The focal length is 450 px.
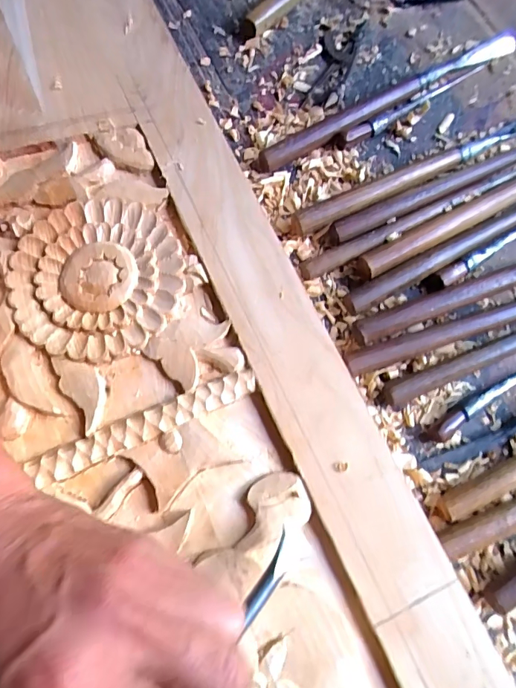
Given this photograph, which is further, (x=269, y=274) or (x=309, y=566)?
(x=269, y=274)

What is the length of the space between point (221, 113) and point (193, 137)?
101 mm

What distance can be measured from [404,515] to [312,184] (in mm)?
258

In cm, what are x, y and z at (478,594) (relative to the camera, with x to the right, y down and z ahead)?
(13.7, 15.6, 27.9)

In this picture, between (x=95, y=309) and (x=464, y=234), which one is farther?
(x=464, y=234)

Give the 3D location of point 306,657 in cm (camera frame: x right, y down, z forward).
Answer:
(2.4, 15.5, 22.2)

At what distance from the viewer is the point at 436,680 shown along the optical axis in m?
0.219

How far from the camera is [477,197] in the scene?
0.350 metres

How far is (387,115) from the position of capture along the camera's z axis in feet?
1.247

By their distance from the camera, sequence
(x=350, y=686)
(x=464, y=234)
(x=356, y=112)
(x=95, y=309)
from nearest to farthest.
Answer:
1. (x=350, y=686)
2. (x=95, y=309)
3. (x=464, y=234)
4. (x=356, y=112)

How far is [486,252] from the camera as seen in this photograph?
34.0 centimetres

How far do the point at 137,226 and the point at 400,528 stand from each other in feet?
0.785

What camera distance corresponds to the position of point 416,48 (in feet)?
1.353

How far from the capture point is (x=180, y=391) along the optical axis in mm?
262

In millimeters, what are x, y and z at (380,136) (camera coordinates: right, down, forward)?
(104, -176, 380)

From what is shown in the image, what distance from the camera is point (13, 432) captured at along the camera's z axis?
25.3 cm

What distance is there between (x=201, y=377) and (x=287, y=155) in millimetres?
207

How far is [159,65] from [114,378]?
9.46 inches

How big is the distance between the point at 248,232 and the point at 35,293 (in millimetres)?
137

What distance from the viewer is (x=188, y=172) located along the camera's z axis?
0.303 metres

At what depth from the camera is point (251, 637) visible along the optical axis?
0.741ft

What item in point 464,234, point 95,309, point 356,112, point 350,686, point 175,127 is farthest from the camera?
point 356,112
